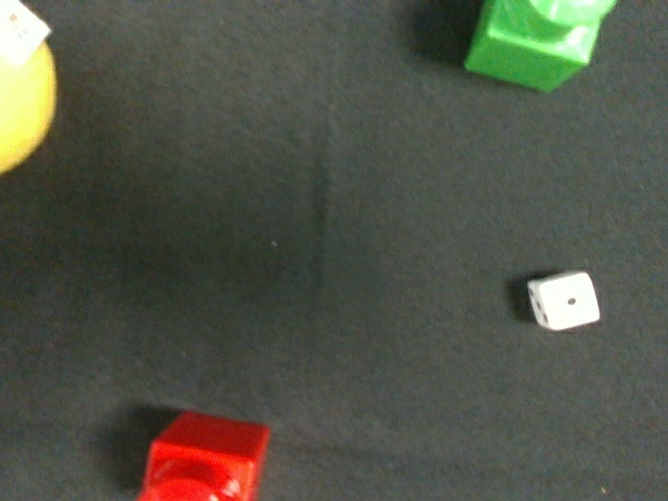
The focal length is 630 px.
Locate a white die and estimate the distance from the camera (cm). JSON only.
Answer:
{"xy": [566, 301], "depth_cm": 20.9}

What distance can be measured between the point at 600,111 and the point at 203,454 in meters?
0.175

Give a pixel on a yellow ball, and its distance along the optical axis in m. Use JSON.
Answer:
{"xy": [16, 103], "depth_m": 0.189}

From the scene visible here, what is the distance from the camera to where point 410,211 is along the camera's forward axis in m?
0.226

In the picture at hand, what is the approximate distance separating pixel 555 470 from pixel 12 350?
0.647 ft

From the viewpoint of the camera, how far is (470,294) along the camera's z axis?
8.89 inches

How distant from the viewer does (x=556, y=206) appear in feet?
0.738

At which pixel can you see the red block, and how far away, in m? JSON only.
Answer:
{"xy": [205, 460], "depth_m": 0.191}

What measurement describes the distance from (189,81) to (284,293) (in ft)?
0.271

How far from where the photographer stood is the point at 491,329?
22.6 cm

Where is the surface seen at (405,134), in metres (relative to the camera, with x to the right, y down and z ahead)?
(0.025, -0.042, 0.226)

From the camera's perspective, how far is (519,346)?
8.88 inches

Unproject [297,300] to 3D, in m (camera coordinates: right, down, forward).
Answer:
(-0.013, 0.017, 0.227)

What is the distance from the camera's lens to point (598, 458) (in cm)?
22.6

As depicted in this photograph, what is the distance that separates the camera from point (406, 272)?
0.742ft

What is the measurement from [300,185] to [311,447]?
94 millimetres

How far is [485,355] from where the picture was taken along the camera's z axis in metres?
0.226
